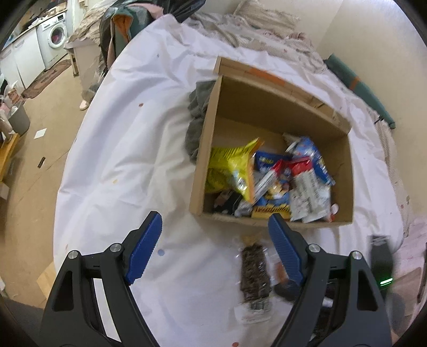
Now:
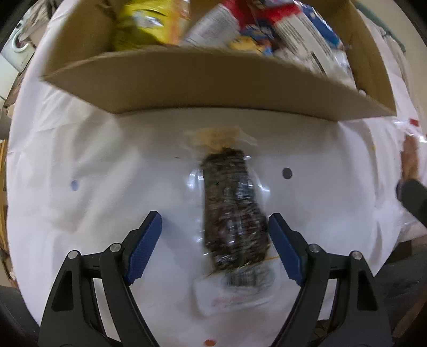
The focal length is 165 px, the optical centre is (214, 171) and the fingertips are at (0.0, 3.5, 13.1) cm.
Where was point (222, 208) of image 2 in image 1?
[251, 272]
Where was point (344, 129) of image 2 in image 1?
[320, 230]
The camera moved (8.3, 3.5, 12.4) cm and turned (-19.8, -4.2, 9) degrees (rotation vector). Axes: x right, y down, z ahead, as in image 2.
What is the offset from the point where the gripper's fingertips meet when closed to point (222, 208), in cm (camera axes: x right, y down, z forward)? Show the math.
Match in image 1: (251, 272)
Lens distortion: too large to triangulate
Depth by eye: about 11.1 cm
Right of the camera = (x - centre x) * depth / focal length = (222 - 214) * 11.1 / 165 = 0.5 cm
Down from the camera = (y - centre y) * depth / focal length = (208 - 171) * 11.1 / 165 = 2.5 cm
Offset = (right, down, depth) - fingertips = (0.5, 2.5, 11.1) - (0.0, 3.5, 13.1) = (0.5, -1.0, -2.0) cm
Would the fingertips close on that exact spot? maybe
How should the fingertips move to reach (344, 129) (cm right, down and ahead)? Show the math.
Match in image 1: (320, 230)
Lens distortion: too large to triangulate
Depth by eye: about 15.3 cm
Right of the camera: about 16.3 cm
Down from the camera: about -5.2 cm
Offset = (right, down, depth) - fingertips = (16.3, -5.2, 15.3) - (0.0, 3.5, 13.1) = (16.3, -8.7, 2.2) cm
Would the fingertips close on that exact spot? no
